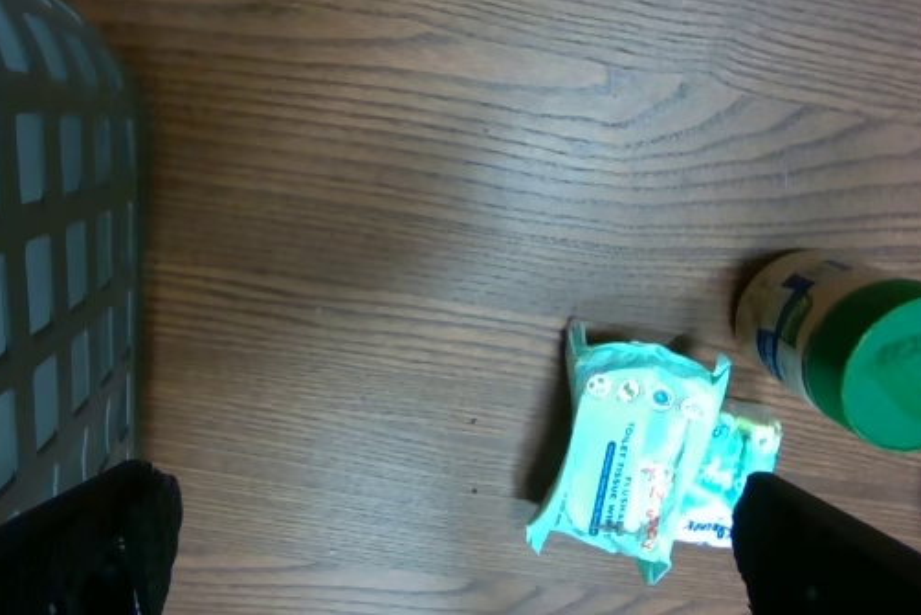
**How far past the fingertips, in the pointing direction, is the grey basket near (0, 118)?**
Looks like 0.071 m.

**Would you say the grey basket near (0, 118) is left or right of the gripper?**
Hmm, left.

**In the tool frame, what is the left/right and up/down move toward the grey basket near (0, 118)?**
Move 0.105 m left and 0.046 m up.

